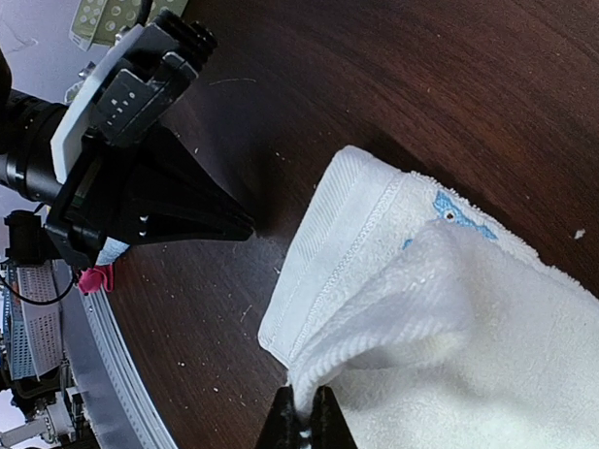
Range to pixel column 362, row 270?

15.0 cm.

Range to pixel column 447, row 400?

12.1 cm.

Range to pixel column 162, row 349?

29.9 cm.

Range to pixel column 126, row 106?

9.4 cm.

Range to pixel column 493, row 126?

11.8 cm.

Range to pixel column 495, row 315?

11.2 cm.

